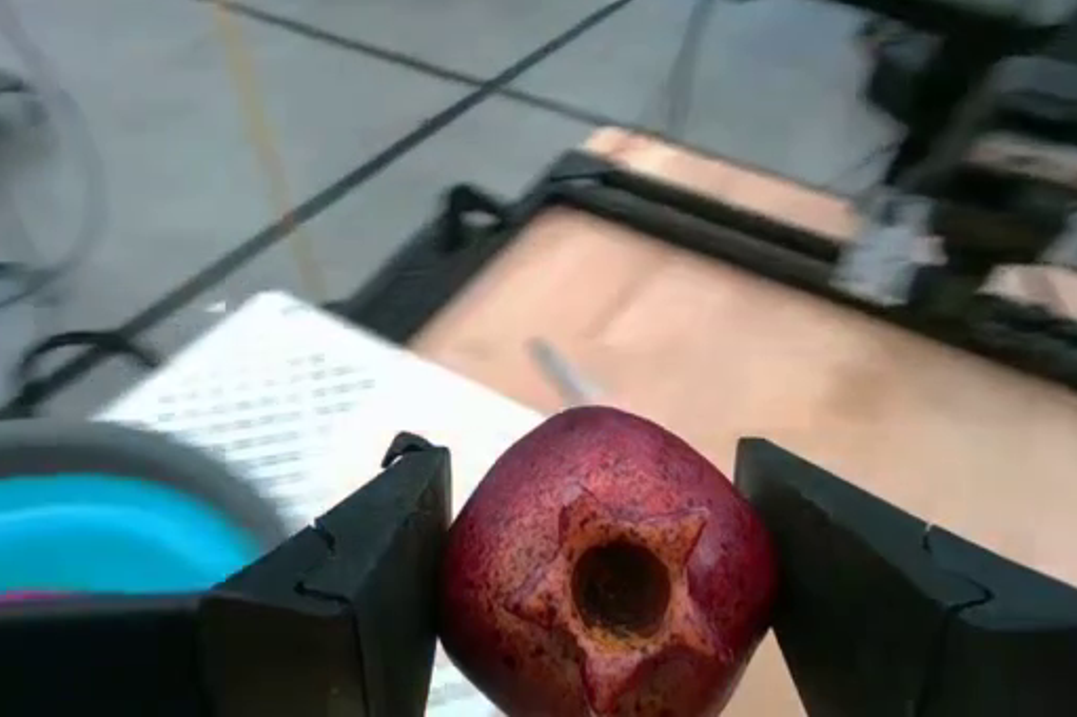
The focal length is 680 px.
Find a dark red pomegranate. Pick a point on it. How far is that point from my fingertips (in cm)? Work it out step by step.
Where the fingertips would meet: at (597, 464), depth ≈ 11.0 cm
Dark red pomegranate: at (610, 564), depth ≈ 8.1 cm
Forward = object depth − fingertip depth = 8.1 − 11.0 = -2.9 cm
Right of the fingertips ≈ -0.1 cm
Down from the fingertips ≈ 0.7 cm
Straight-line distance = √(forward² + right² + down²) = √((-2.9)² + (-0.1)² + 0.7²) = 3.0 cm
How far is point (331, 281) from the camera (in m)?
1.931
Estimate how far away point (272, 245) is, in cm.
203.1
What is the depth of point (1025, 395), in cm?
52.8
